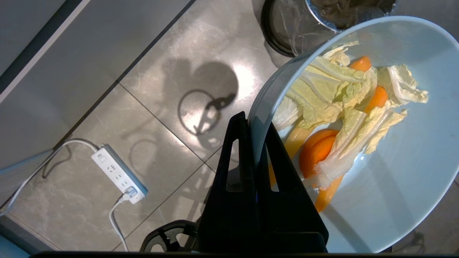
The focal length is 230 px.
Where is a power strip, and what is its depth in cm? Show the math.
Location: (105, 158)
Edge pixels: (99, 150), (142, 199)
Apparent size = sqrt((142 - 99)**2 + (199 - 150)**2) = 65 px
Actual size ~ 21.0 cm
Distance = focal length * actual size / apparent size = 230 * 21.0 / 65 = 74.3 cm
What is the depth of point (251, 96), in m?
0.753
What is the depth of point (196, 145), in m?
0.781
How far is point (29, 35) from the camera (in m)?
0.268
